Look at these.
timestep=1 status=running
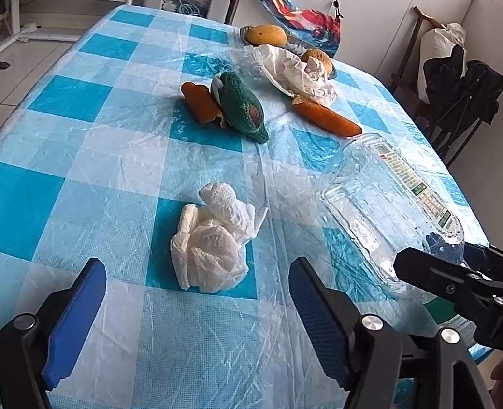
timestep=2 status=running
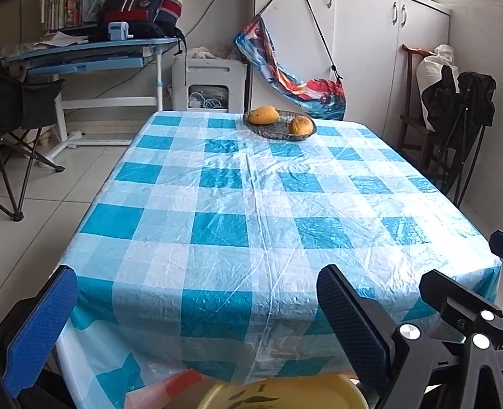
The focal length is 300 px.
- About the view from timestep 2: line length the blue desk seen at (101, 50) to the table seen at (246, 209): 113 centimetres
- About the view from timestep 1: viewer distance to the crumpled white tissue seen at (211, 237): 14 centimetres
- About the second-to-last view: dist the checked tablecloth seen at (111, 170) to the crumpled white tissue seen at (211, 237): 8 centimetres
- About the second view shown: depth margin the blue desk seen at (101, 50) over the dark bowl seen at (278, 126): 45 centimetres
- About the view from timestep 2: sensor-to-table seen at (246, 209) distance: 33 centimetres
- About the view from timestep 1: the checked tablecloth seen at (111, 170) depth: 16 centimetres
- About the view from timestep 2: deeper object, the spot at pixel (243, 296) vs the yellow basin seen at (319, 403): the yellow basin seen at (319, 403)
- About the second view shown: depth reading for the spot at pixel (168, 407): 48 centimetres
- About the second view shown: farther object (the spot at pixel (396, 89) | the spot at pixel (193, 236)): the spot at pixel (396, 89)
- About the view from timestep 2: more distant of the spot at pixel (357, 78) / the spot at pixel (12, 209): the spot at pixel (357, 78)
